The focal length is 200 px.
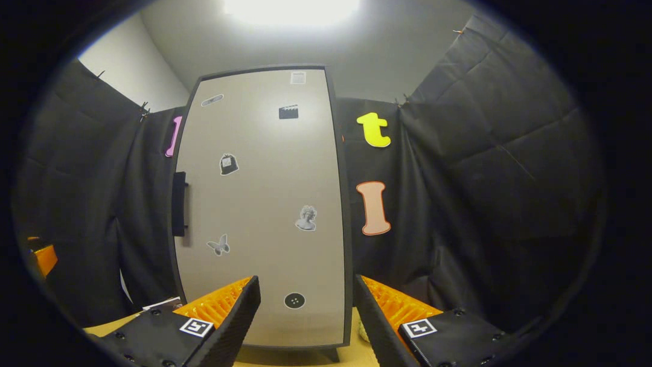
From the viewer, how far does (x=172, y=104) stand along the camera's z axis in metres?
1.954

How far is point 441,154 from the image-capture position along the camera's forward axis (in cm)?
79.5

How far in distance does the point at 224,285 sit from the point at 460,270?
0.940 metres

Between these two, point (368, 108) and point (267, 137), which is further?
point (368, 108)

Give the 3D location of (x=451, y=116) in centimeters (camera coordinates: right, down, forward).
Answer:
(56.2, -34.9, 68.3)

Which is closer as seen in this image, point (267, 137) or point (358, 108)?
point (267, 137)

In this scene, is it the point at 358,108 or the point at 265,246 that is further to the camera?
the point at 358,108

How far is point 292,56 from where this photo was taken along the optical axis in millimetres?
1849

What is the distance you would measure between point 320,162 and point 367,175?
29.43 inches

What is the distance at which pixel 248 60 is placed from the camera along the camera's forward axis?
5.788ft

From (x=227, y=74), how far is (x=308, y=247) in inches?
22.08

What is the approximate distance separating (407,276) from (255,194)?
957mm

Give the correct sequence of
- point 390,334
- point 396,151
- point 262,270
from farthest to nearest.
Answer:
point 396,151 → point 262,270 → point 390,334

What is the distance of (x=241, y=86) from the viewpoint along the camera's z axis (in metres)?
0.411

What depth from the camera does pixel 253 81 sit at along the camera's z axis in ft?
1.371

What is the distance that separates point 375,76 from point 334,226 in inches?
107.45

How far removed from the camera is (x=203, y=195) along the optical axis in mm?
334

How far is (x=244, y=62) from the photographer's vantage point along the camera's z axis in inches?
70.64

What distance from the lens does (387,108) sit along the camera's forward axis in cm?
115.4

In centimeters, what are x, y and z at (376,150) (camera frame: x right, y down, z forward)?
(29.9, -22.2, 110.2)

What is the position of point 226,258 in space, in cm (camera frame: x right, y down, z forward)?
(-19.1, 16.4, 31.3)

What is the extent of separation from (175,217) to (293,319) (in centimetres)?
33.4

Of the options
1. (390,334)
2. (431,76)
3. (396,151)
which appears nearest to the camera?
(390,334)
